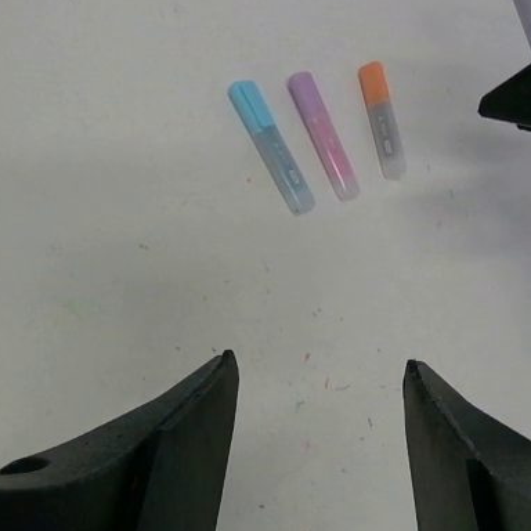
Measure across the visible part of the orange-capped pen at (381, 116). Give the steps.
Actual size: about 11.5 cm
Edges: (369, 64), (396, 178)
Apparent size = sqrt((396 - 369)^2 + (178 - 64)^2) = 117 px
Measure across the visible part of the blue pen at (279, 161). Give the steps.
Actual size: about 11.8 cm
Edges: (238, 81), (305, 212)
Apparent size = sqrt((305 - 238)^2 + (212 - 81)^2) = 147 px
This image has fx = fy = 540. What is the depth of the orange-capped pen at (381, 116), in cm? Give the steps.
Depth = focal length * actual size / apparent size = 540 * 11.5 / 117 = 53.1 cm
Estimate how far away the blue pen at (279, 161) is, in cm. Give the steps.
Depth = focal length * actual size / apparent size = 540 * 11.8 / 147 = 43.3 cm
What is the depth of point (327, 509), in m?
0.413
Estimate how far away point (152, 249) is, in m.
0.383
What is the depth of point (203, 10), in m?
0.454
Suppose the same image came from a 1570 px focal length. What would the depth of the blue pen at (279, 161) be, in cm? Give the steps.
Depth = focal length * actual size / apparent size = 1570 * 11.8 / 147 = 126.0 cm
